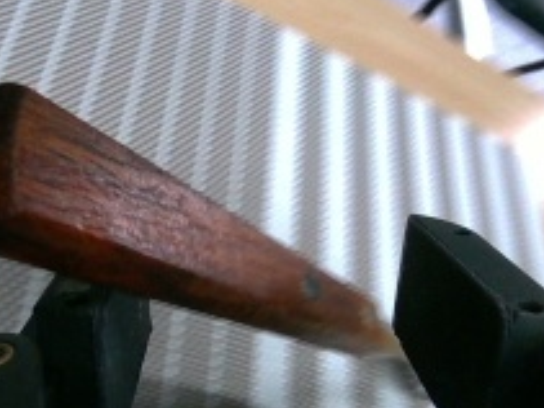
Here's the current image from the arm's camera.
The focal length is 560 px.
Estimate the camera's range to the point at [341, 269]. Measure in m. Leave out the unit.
0.190
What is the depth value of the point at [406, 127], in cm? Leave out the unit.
24.5
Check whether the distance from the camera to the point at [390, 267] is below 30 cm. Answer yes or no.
Yes
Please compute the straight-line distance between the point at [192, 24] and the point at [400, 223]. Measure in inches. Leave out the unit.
4.2
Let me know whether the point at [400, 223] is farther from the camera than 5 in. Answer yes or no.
Yes
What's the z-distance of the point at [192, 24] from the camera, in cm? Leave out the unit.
20.3
